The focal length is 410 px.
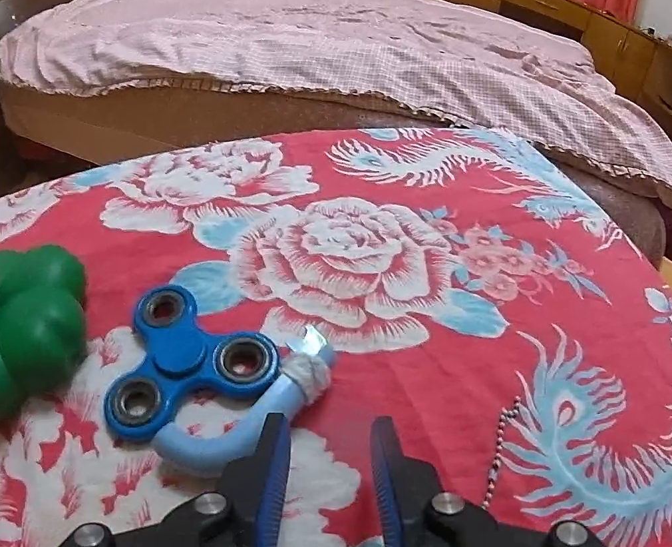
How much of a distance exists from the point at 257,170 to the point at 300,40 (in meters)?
0.62

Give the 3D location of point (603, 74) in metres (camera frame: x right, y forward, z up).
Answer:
(1.713, 2.019, 1.351)

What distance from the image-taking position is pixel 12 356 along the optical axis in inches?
4.84

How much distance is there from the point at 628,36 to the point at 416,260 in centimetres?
282.6

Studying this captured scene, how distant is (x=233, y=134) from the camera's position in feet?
2.43

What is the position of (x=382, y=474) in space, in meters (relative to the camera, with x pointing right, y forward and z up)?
(0.012, 0.094, -0.050)

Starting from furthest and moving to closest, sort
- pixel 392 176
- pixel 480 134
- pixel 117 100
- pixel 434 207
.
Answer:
pixel 117 100 → pixel 480 134 → pixel 392 176 → pixel 434 207

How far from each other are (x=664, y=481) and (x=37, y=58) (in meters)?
1.51

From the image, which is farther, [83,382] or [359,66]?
[359,66]

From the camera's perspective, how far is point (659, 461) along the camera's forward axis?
0.443 feet

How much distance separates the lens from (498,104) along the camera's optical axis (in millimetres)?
610

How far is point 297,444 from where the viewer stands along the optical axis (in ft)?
0.45

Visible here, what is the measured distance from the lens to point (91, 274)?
186 millimetres

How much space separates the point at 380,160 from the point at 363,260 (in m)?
0.11

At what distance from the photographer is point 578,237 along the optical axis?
0.25 m

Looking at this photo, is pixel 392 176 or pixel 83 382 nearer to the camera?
pixel 83 382

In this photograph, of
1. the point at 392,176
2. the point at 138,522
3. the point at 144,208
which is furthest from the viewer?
the point at 392,176

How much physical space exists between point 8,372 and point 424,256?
0.21 m

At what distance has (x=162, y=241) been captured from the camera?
0.21m

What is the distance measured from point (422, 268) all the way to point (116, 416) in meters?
0.16

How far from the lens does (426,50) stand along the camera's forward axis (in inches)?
28.32

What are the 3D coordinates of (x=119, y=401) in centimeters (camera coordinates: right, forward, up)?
(-8.2, 13.4, -4.6)

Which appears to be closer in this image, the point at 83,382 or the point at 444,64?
the point at 83,382
